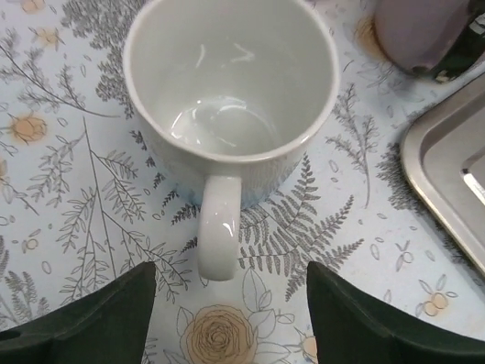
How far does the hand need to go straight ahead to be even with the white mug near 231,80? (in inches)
4.7in
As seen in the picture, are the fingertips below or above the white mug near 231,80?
Below
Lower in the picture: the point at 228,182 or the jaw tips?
The jaw tips
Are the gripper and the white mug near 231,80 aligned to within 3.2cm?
Yes
